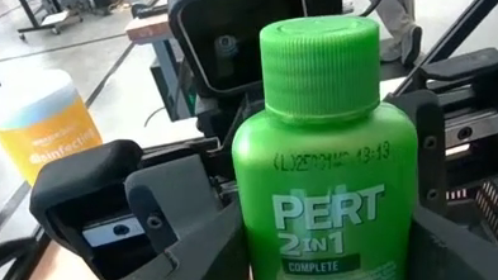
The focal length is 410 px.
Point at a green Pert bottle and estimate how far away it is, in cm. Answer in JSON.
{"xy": [326, 148], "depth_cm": 7.7}
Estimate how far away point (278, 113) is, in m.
0.081
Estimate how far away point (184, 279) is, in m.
0.065
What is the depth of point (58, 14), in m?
5.261
